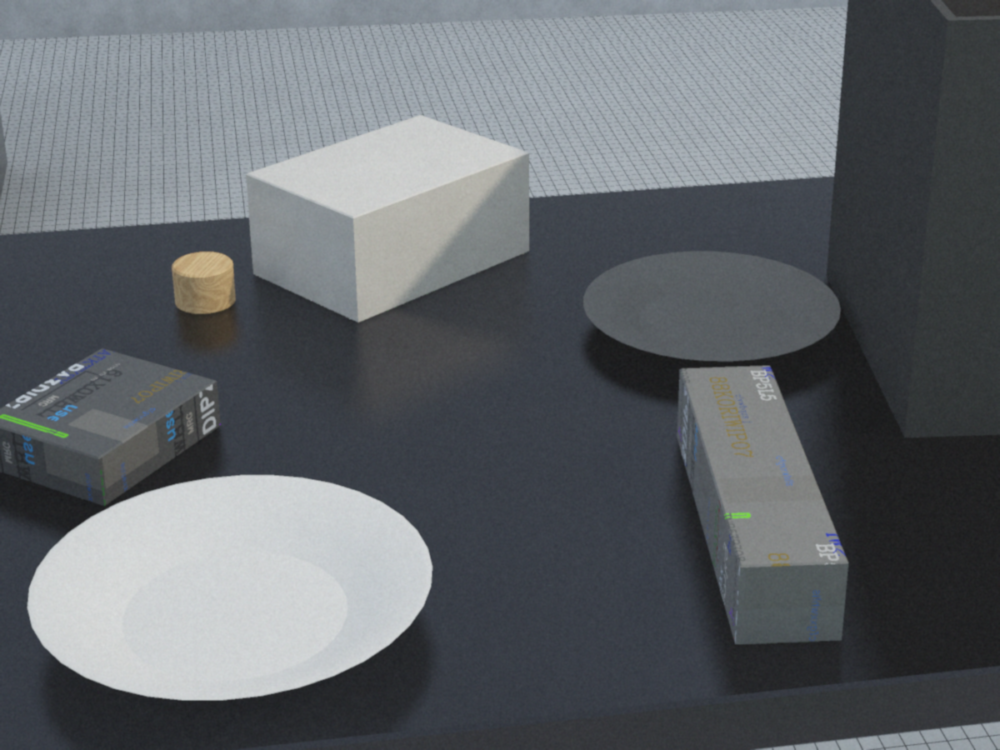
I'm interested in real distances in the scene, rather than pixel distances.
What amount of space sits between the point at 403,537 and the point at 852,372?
0.308 m

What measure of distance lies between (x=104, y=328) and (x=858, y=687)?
0.509 m

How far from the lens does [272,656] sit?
79.8 cm

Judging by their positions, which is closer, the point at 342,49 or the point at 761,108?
the point at 761,108

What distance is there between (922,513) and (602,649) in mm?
192

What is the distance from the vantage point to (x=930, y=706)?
2.609ft

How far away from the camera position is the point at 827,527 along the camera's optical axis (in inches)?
32.11

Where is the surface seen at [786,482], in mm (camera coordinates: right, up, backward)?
(129, -48, -850)

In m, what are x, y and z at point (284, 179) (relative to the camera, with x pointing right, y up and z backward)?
(-0.127, 0.115, -1.112)

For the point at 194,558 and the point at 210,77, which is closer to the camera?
the point at 194,558

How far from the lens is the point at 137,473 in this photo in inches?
36.64

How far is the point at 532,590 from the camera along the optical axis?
2.779ft

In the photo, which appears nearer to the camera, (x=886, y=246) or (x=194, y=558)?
(x=194, y=558)

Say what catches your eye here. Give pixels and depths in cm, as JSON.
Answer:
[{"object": "box", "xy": [105, 425], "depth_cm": 92.9}]

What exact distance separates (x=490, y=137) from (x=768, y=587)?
2673 millimetres

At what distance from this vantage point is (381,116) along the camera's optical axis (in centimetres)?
351.7

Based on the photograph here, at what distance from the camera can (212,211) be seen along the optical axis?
311.5 cm

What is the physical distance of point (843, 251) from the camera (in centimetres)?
109.5
